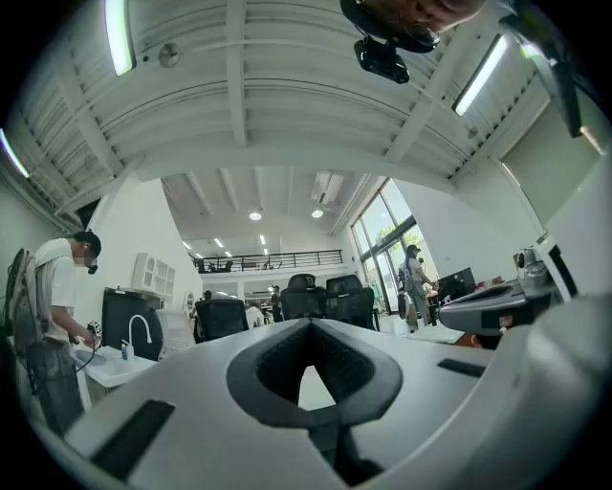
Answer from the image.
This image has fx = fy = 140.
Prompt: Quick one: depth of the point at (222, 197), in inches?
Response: 212.5 in

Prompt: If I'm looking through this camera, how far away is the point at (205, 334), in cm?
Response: 102.1 cm

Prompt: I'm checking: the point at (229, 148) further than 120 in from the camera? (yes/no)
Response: No

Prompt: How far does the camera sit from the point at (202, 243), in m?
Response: 5.607 m

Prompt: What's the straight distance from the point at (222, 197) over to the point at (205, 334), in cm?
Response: 586.5 cm

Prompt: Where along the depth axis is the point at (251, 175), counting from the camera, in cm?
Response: 482.8 cm

